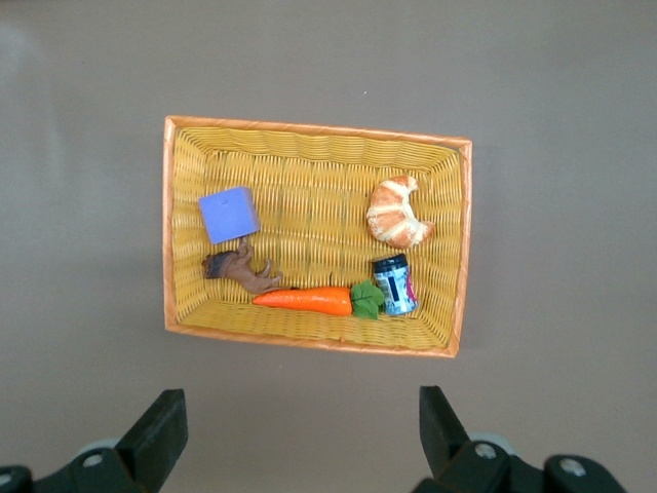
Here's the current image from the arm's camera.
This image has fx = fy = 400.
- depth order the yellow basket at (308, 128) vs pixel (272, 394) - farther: pixel (272, 394)
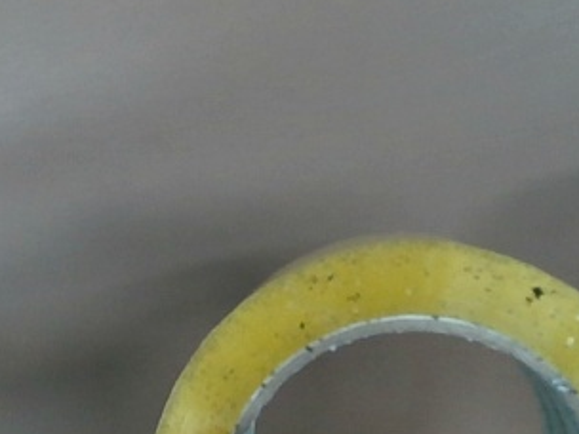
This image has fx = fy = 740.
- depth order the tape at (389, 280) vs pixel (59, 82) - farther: pixel (59, 82)
